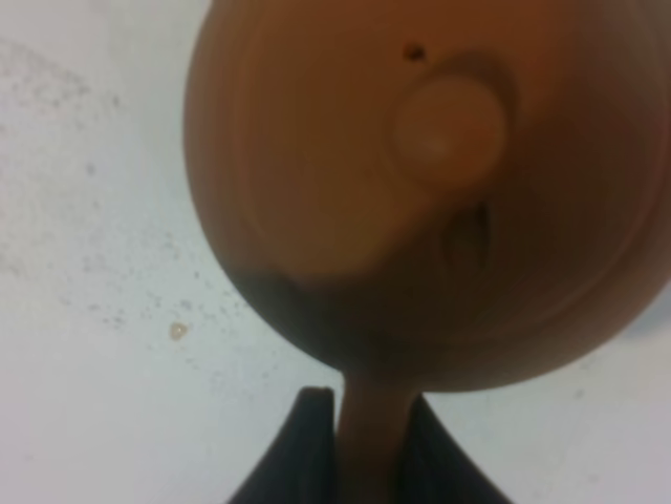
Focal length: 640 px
How far is the brown teapot at x=419, y=189 away from the surface at x=178, y=18? I need it in mm. Roughly is fine. Just the number. -> 70
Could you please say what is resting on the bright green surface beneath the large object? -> The surface is whitish, not green.
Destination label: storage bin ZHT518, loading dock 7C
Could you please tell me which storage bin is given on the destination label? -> The storage bin on the label is ZHT518.
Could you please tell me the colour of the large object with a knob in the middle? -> Brown
What's the camera depth reading for the brown teapot at x=419, y=189? I need it in mm. Roughly is fine. Just the number. -> 153
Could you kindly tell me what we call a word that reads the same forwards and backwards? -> A palindrome
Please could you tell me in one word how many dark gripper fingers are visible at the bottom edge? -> Two
Based on this photo, what's the distance between the surface at x=531, y=196 and the surface at x=102, y=302? I need it in mm. Roughly is fine. Just the number. -> 116
In this image, which is closer: the surface at x=531, y=196 or the surface at x=102, y=302? -> surface at x=531, y=196
